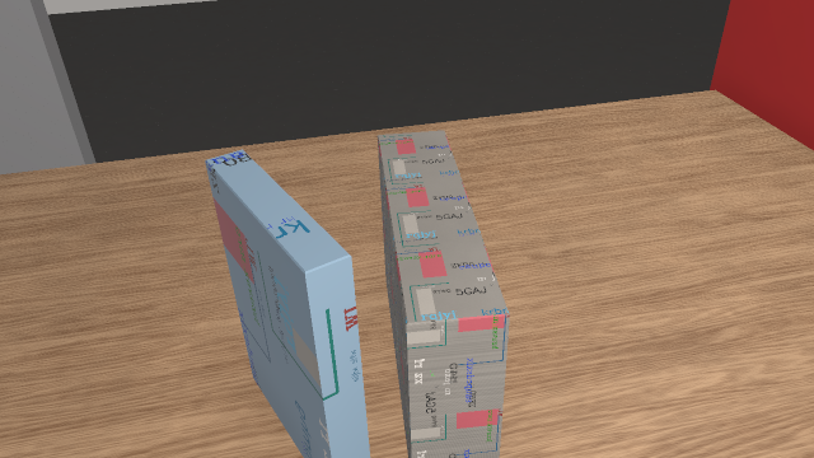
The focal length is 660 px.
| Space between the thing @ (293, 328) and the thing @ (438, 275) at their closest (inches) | 0.9 inches |
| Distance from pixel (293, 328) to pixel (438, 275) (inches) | 3.3 inches |
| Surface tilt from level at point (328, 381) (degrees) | 90° |
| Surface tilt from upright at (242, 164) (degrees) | 90° |
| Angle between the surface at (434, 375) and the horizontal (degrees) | 90° |
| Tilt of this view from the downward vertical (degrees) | 56° |
